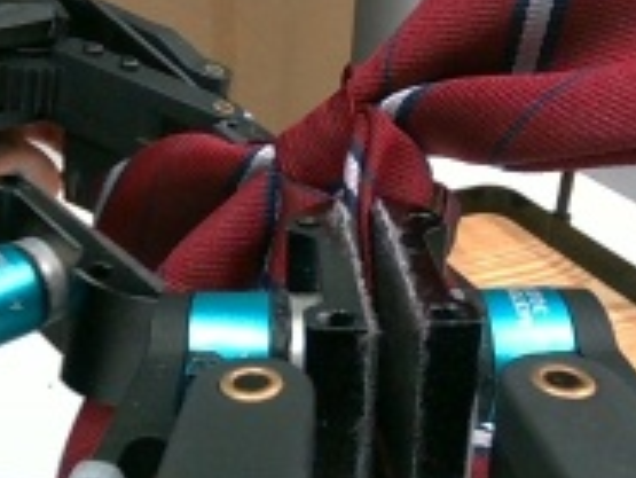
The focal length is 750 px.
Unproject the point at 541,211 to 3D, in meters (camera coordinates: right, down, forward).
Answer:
(0.137, -0.017, 0.468)

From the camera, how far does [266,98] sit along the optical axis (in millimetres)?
1898

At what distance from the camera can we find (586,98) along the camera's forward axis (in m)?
0.083

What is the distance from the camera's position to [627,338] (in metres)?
0.383

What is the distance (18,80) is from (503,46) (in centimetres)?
13.1

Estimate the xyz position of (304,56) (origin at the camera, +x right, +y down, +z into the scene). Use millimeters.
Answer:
(-38, -466, 1907)

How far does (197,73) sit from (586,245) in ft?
1.022

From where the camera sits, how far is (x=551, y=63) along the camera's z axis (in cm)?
9.0

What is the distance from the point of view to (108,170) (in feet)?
0.631

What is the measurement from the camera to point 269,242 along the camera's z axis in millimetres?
117

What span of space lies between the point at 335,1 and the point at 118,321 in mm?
1878

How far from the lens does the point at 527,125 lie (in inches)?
3.37

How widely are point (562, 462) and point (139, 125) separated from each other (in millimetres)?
149

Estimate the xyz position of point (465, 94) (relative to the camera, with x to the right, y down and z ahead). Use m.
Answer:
(0.017, -0.017, 0.089)

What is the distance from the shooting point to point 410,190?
96 millimetres

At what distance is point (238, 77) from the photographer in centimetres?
183.3

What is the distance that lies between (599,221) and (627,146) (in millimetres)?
478

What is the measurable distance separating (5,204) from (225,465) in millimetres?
90
